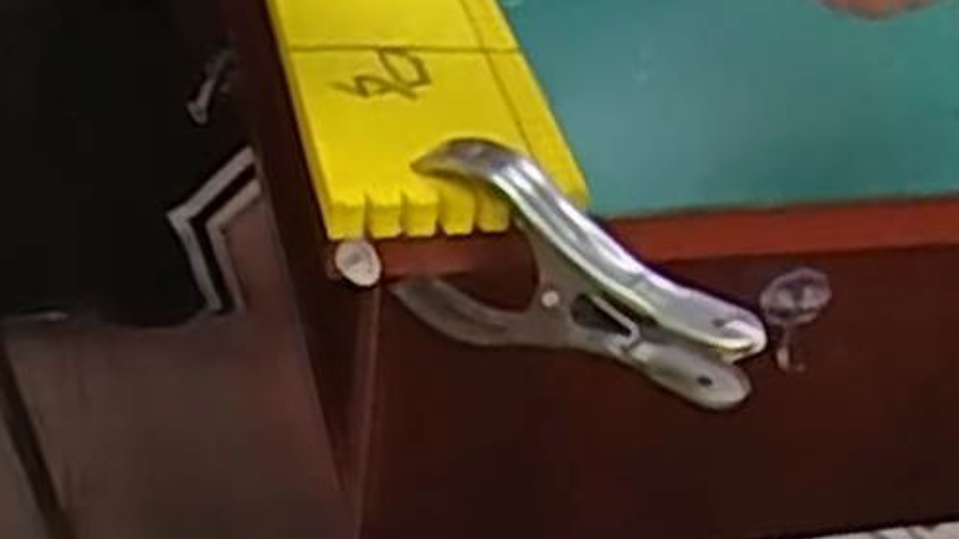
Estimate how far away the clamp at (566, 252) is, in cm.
47.0
